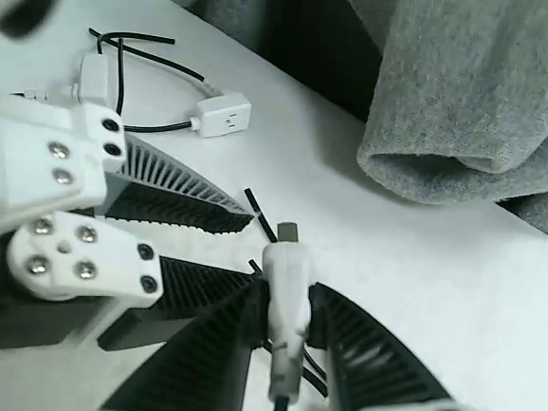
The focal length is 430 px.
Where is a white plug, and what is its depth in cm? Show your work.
Location: (224, 114)
Edge pixels: (192, 122), (250, 108)
Apparent span = √((250 - 192)² + (122 - 108)²) = 60 px
True span ≈ 5.7 cm
Depth = focal length × true span / apparent span = 430 × 5.7 / 60 = 40.9 cm
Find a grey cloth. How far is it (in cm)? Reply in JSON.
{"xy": [489, 104], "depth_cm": 30.9}
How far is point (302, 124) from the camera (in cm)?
46.7
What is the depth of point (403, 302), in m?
0.35
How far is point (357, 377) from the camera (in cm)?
9.3
